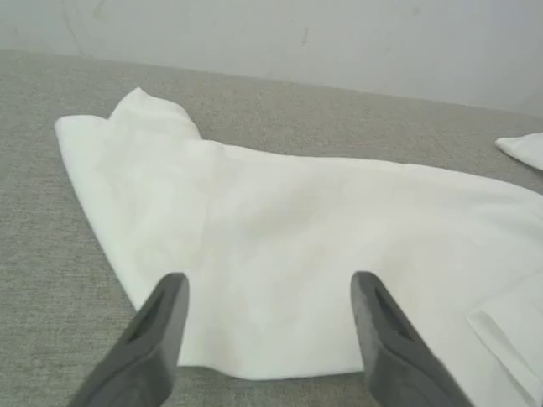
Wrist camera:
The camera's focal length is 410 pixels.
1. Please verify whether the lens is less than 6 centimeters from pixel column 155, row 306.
No
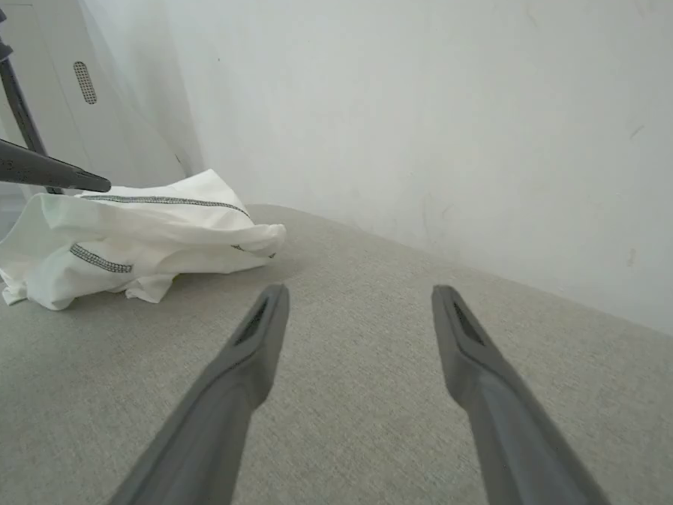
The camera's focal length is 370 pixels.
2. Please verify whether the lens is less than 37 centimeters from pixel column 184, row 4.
No
